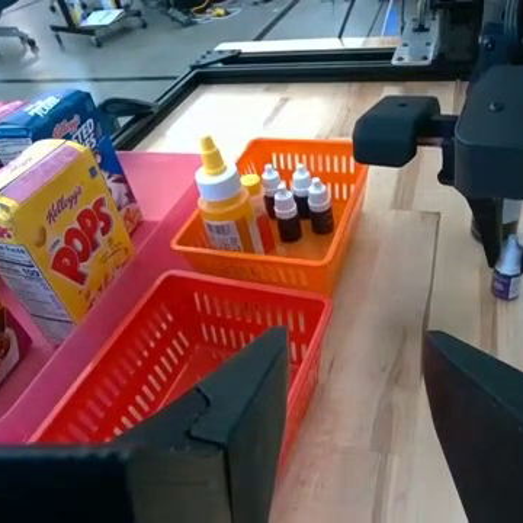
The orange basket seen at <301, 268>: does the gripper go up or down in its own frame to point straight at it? down
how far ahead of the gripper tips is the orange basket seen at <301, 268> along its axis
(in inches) 6.9 inches
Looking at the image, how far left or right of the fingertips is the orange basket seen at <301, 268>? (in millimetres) left: 18 millimetres
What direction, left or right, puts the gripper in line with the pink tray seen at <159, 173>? left
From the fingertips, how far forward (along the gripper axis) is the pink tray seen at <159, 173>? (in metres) 0.312 metres
